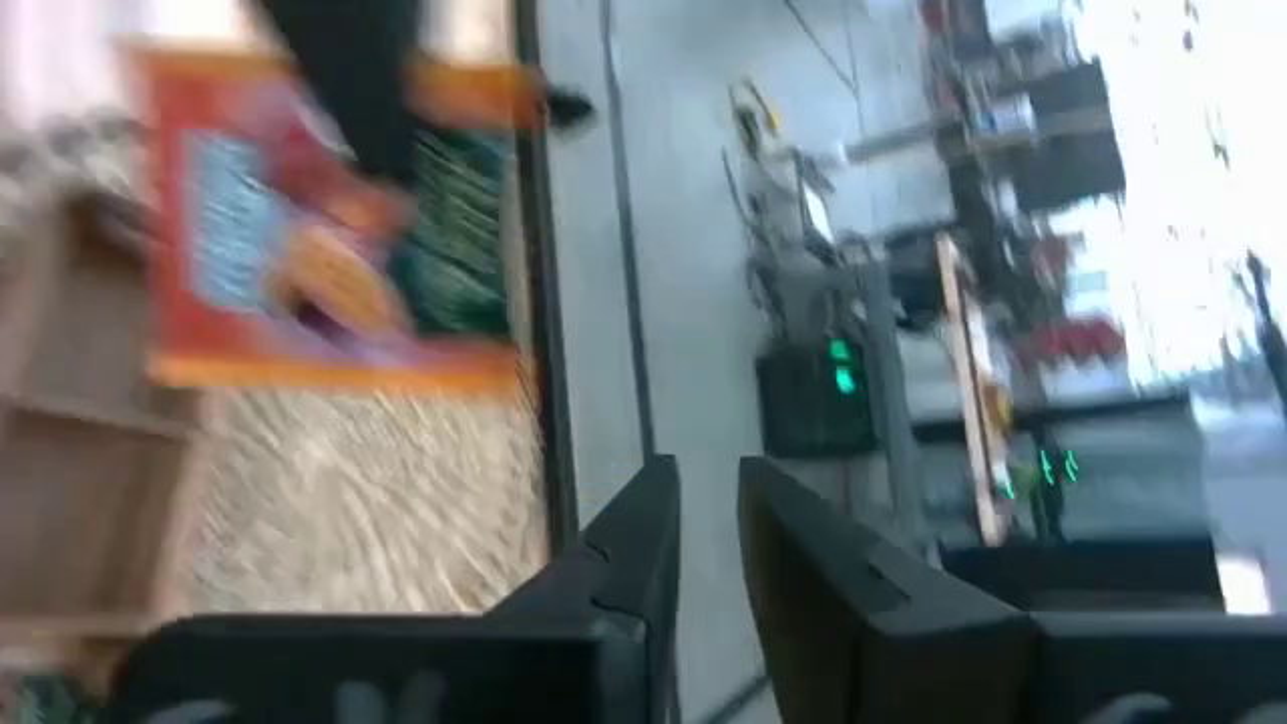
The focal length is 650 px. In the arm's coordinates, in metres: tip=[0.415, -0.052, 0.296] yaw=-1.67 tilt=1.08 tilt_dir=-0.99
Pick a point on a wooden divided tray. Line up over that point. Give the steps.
Wooden divided tray: at (95, 429)
Spot straight below the gripper: (92, 499)
Gap right in the image ≈ -0.003 m
Gap up in the image ≈ 0.029 m
Image right, in the arm's axes = (cos(yaw), sin(yaw)) = (cos(-1.67), sin(-1.67)) = (-0.099, -0.995)
Image up, in the arm's axes = (-sin(yaw), cos(yaw)) = (0.995, -0.099)
Move = gap right · image right + gap up · image up = -0.003 · (-0.099, -0.995) + 0.029 · (0.995, -0.099) = (0.029, 0.000) m
Goal = tip + move = (0.415, -0.052) + (0.029, 0.000) = (0.444, -0.052) m
Distance to move = √(0.029² + 0.000²) = 0.029 m
Already lined up (within 0.02 m)? 0.029 ≥ 0.02, so no
